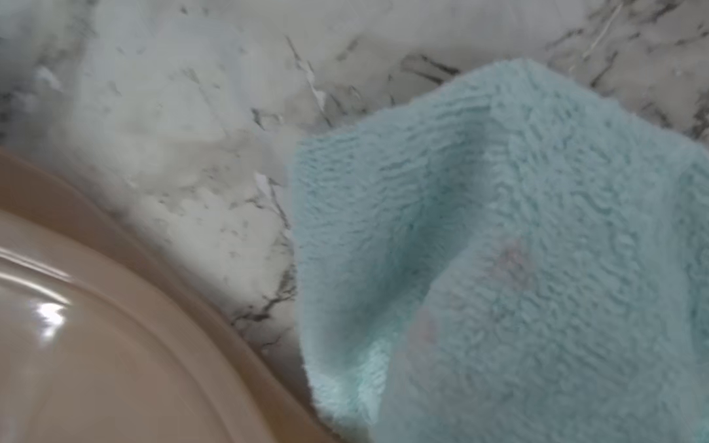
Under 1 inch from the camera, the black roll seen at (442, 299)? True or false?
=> No black roll in this image
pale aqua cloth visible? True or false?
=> True
